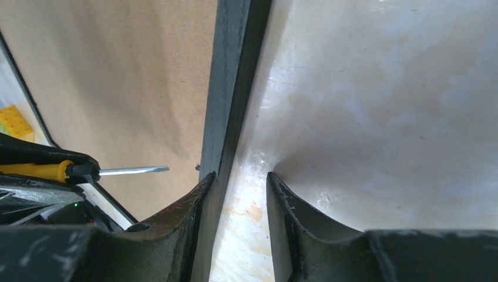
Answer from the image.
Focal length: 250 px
- How far should I advance the hand so its fingertips are level with the thin metal shaft (millimeters)? Number only.
= 14
- Measured only along the gripper's pointing direction, how far away from the fingertips is the yellow handle (millimeters)? Number only.
= 7
- How far across, left or right, is the screwdriver from the jaws (millimeters)? Number only. Positive means right.
= -110
- how much do we shift the wrist sideways to center the fingers on the thin metal shaft
Answer in millimeters. Number only. Count right as positive.
= -94
